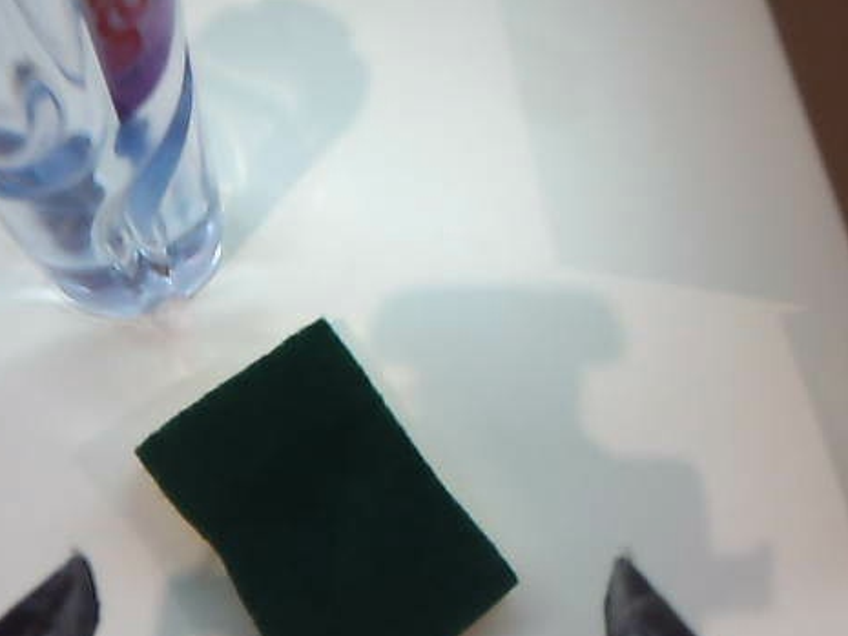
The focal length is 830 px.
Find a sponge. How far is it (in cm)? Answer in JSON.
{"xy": [327, 507], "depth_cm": 24.7}
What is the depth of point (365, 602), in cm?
24.0
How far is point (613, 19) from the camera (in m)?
0.357
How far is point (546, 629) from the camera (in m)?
0.270
